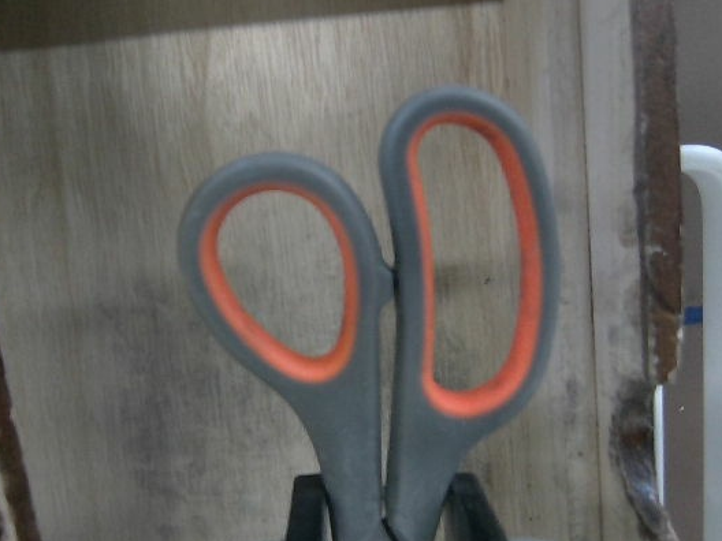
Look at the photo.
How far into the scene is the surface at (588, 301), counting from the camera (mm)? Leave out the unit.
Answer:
186
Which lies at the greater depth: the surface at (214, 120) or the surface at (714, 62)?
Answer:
surface at (714, 62)
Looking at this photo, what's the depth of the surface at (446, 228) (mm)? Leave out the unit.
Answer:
219
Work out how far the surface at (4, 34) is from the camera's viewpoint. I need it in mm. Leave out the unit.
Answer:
206
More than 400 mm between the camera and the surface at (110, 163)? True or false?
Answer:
False.
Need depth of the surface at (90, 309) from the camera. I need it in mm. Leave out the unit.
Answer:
217
